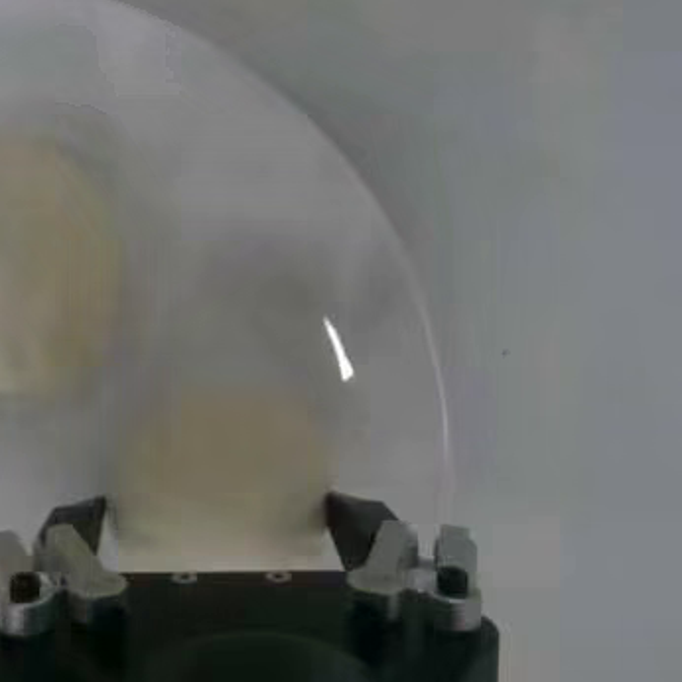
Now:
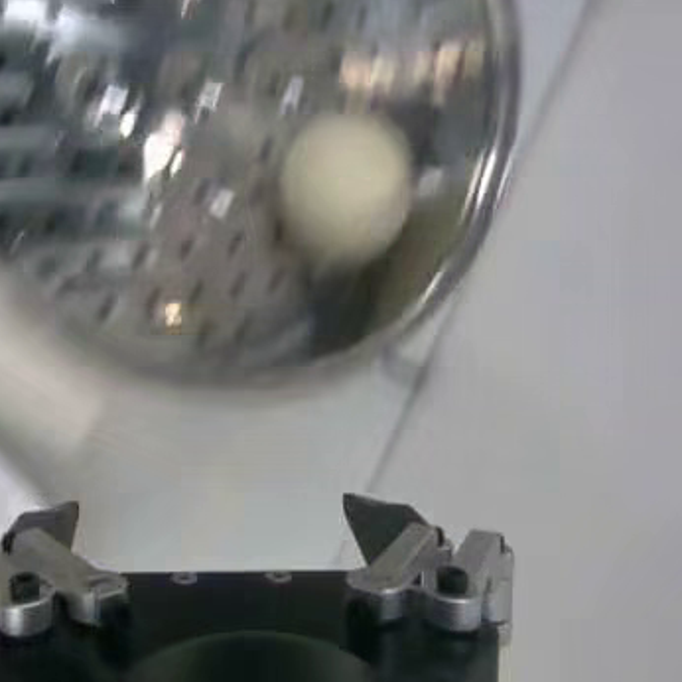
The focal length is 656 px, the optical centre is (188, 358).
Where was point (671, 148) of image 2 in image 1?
out of view
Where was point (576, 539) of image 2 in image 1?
out of view
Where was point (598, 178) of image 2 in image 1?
out of view
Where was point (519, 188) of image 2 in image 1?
out of view
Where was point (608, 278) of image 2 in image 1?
out of view
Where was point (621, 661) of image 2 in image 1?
out of view
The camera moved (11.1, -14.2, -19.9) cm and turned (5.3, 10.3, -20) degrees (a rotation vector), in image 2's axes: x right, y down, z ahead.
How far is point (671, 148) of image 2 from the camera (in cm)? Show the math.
Match in image 1: out of view, so can't triangulate
Depth by eye ≈ 63.0 cm
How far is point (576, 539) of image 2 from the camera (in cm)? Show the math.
Match in image 1: out of view, so can't triangulate
Depth by eye ≈ 64.5 cm
